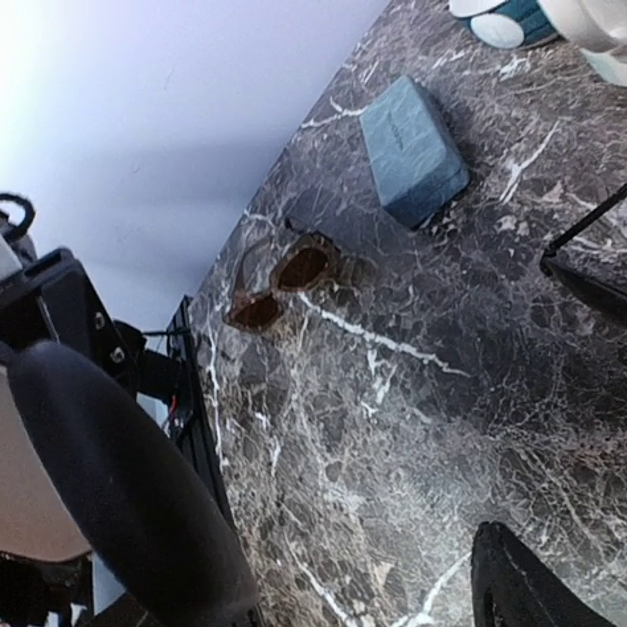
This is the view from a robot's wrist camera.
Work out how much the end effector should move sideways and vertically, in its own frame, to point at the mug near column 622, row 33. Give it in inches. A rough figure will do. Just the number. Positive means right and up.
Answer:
6, 6
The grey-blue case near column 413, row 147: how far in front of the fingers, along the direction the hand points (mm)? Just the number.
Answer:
282
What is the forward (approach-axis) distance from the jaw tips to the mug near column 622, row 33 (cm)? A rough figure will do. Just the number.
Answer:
17
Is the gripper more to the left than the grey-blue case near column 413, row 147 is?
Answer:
yes
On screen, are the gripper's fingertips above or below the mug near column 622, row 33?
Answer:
below
